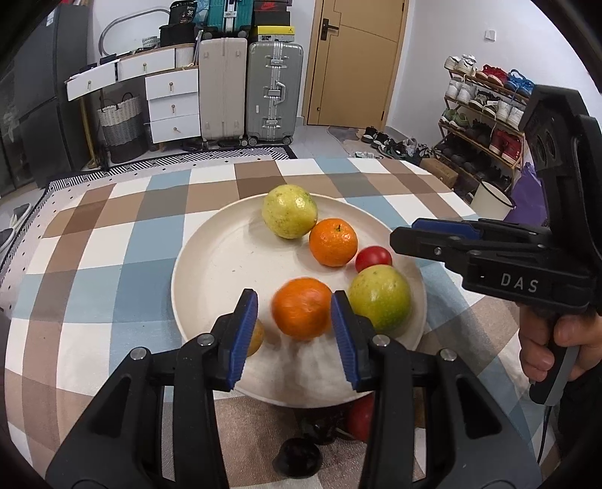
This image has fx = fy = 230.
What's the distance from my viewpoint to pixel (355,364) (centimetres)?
About 6.8 centimetres.
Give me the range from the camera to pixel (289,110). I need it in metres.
About 1.636 metres.
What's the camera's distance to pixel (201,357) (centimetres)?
About 6.4 centimetres.
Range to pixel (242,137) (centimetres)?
About 176.2 centimetres.
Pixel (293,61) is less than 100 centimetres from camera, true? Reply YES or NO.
NO.
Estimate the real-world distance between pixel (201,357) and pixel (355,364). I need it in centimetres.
About 5.1 centimetres.
